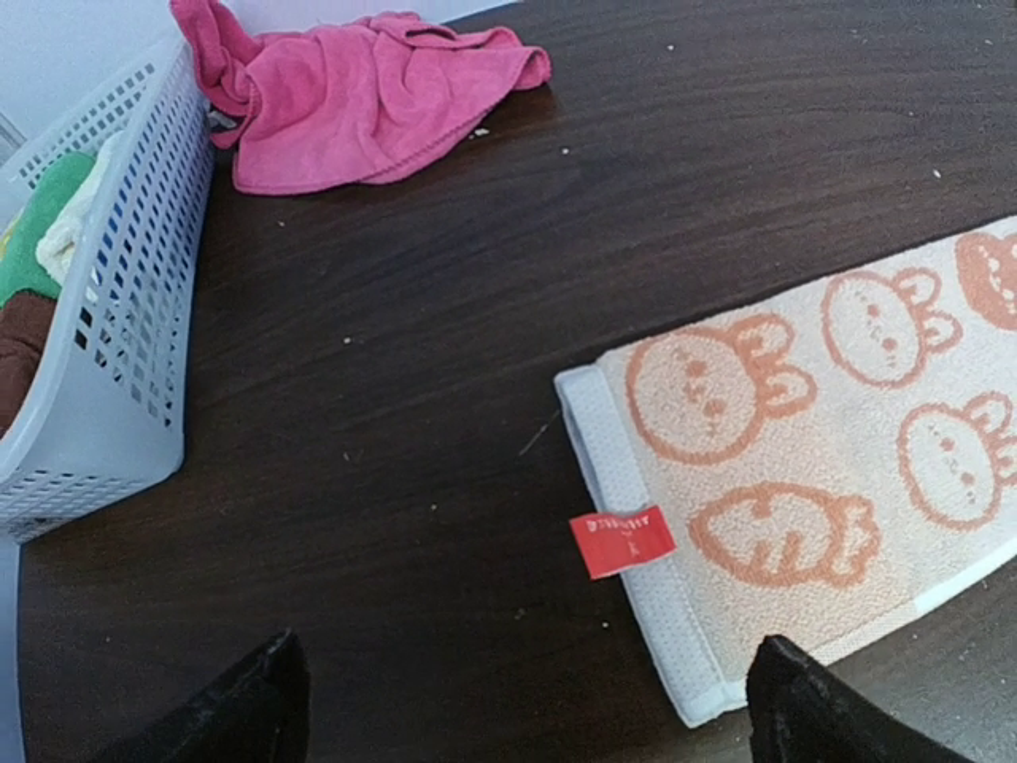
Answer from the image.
[request] To pick up the red tag at column 615, row 544, how wide is it across?
[reply] It measures about 0.017 metres.
[request] Nearer to camera: the pink towel at column 369, row 99, or the red tag at column 615, row 544?
[reply] the red tag
[request] Tell me how far into the scene the basket at column 92, row 437 sits, measured from the camera.
[reply] Its depth is about 0.161 metres.
[request] Measure the red tag at column 615, row 544 for me, longest side.
[reply] Best guess, 0.029 metres.
